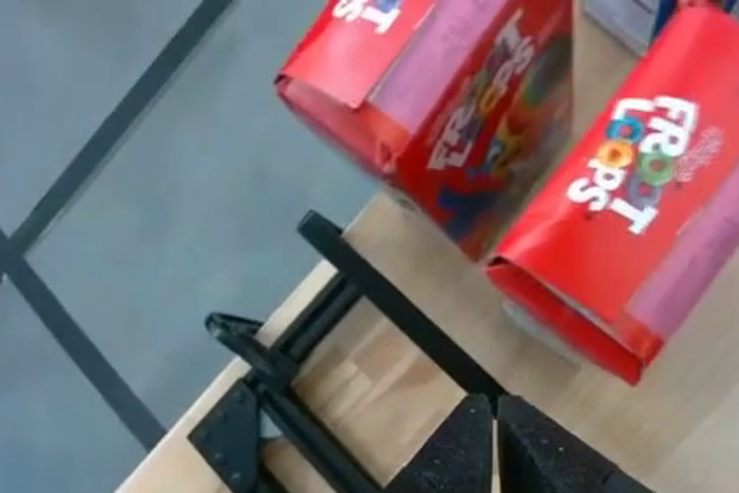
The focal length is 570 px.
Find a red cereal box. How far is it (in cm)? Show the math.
Pixel: (617, 247)
Endpoints: (588, 131), (738, 243)
Apparent size = sqrt((738 - 588)^2 + (243 - 131)^2) = 187 px
Actual size ≈ 3.7 cm
Depth = focal length * actual size / apparent size = 570 * 3.7 / 187 = 11.3 cm
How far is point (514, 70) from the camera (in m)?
0.156
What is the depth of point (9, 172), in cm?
155.4
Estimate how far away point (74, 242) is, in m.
1.483
